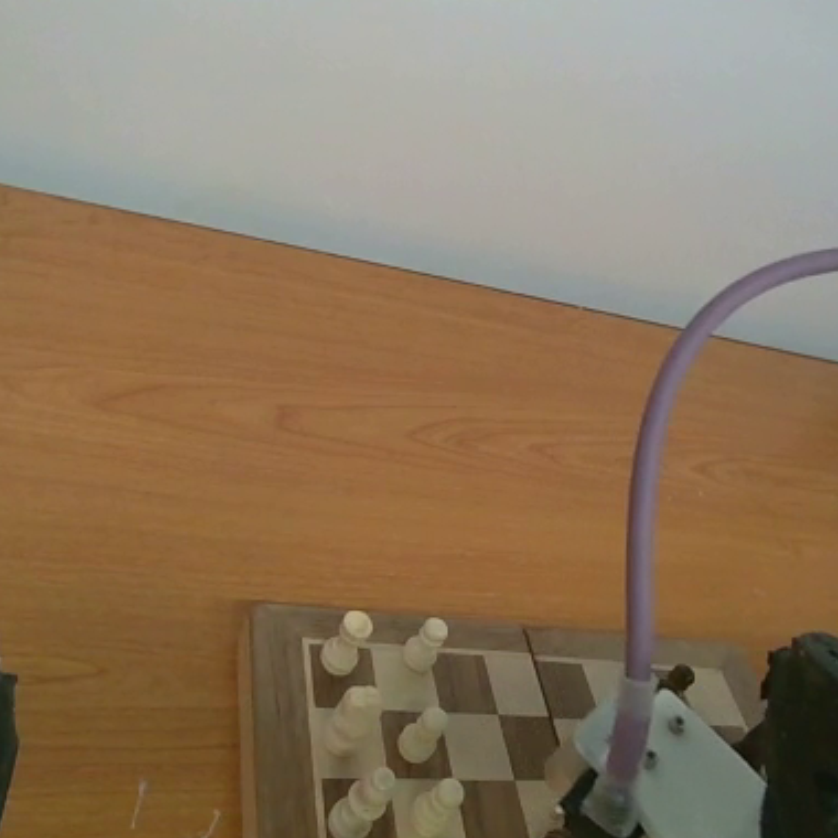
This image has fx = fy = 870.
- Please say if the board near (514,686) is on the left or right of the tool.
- right
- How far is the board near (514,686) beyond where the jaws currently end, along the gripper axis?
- 24.4 centimeters
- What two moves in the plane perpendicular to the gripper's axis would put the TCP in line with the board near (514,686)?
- right 6.1 centimeters, down 23.9 centimeters
